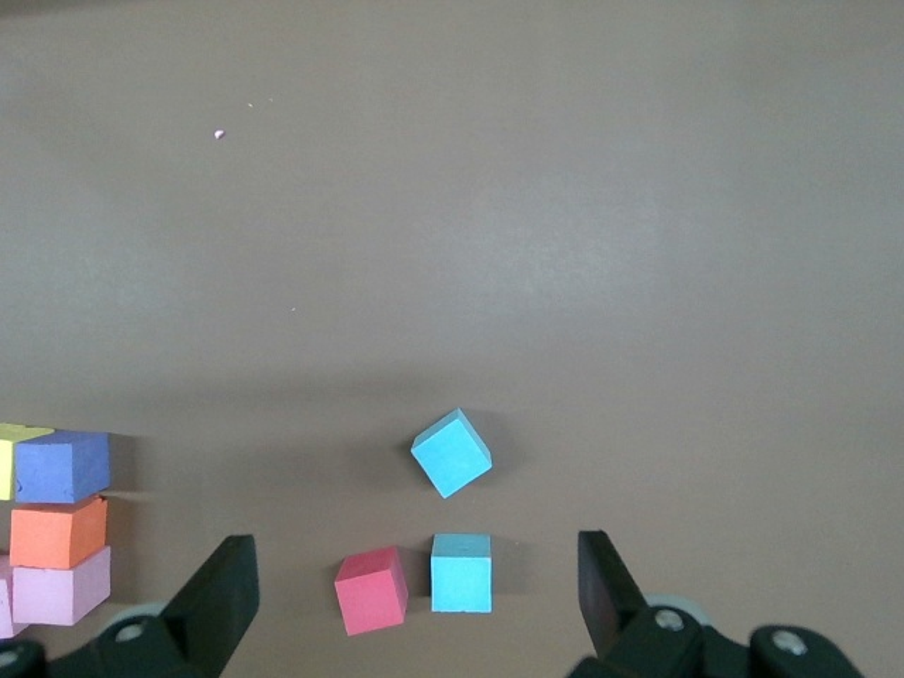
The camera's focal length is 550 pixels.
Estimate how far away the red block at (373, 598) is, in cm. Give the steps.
Actual span ≈ 7.6 cm
Edges: (363, 554), (380, 627)
Span in pixels = √((380 − 363)² + (627 − 554)²) = 75 px
Depth = focal length × actual span / span in pixels = 550 × 7.6 / 75 = 55.7 cm
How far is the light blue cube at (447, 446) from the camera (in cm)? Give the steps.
Actual span ≈ 6.6 cm
Edges: (433, 426), (470, 480)
Span in pixels = √((470 − 433)² + (480 − 426)²) = 65 px
Depth = focal length × actual span / span in pixels = 550 × 6.6 / 65 = 55.8 cm
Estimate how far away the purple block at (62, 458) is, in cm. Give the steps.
Actual span ≈ 7.5 cm
Edges: (62, 431), (62, 502)
Span in pixels = 502 − 431 = 71 px
Depth = focal length × actual span / span in pixels = 550 × 7.5 / 71 = 58.1 cm
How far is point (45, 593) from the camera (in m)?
0.562
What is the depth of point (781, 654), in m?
0.093
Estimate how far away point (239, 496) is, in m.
0.611
